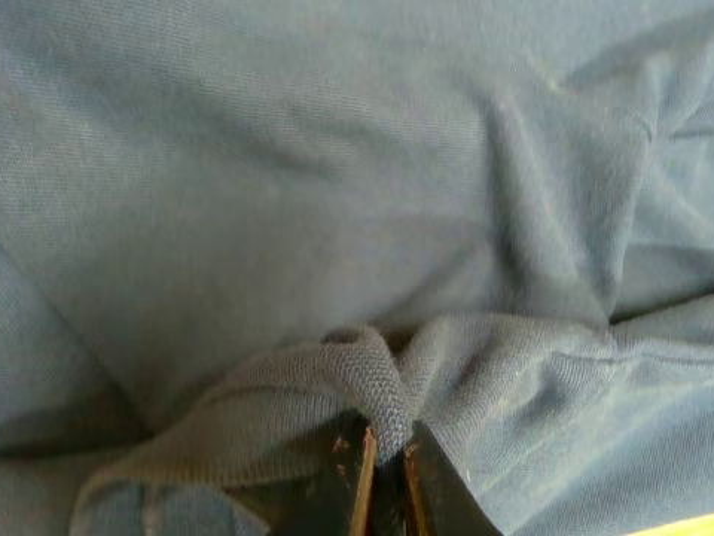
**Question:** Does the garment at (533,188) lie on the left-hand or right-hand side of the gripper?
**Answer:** right

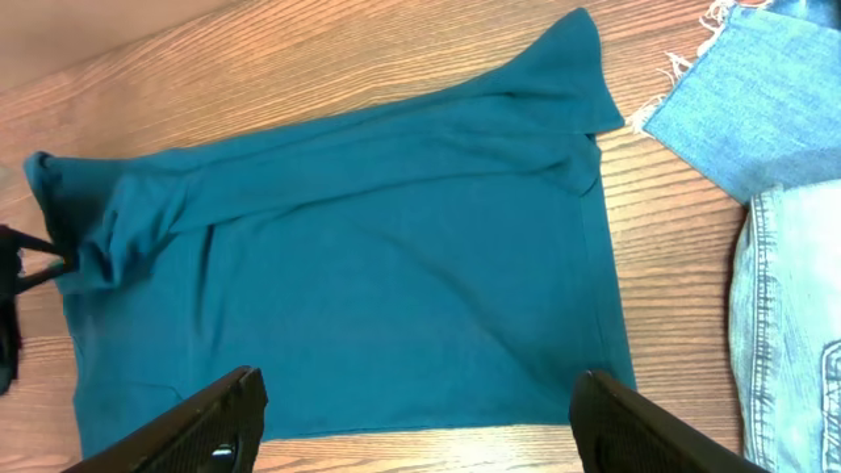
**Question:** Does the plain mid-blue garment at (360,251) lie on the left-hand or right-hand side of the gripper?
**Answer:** left

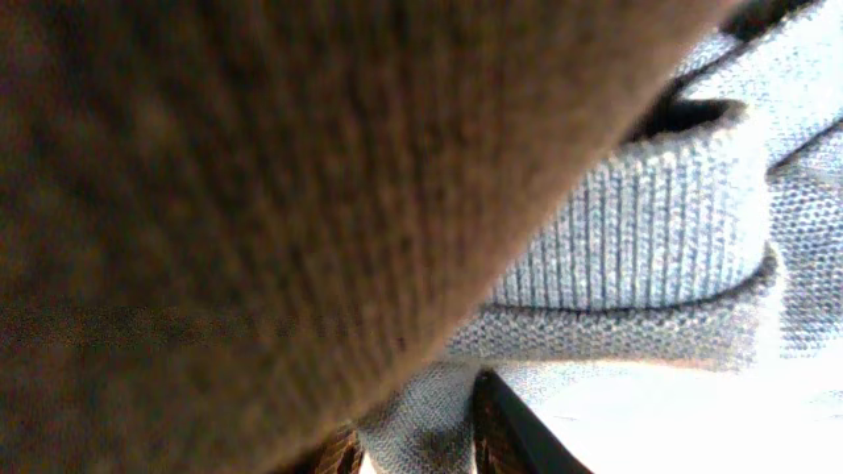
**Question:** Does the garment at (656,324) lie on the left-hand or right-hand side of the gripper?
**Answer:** right

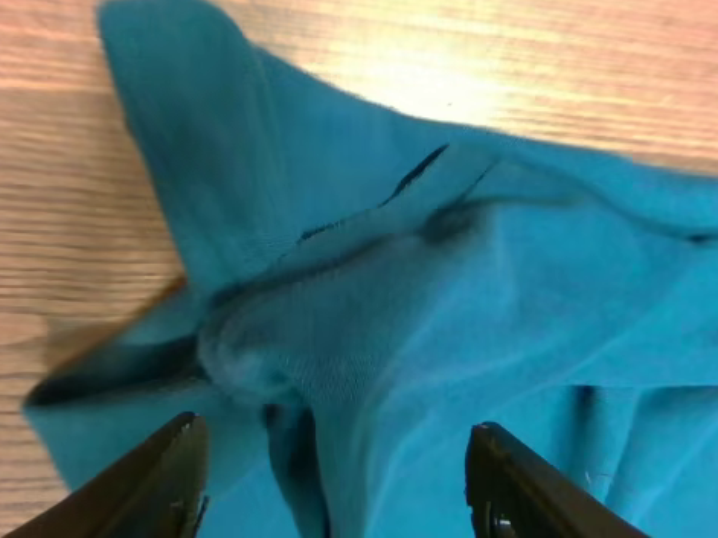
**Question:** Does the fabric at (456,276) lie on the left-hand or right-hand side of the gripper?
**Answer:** right

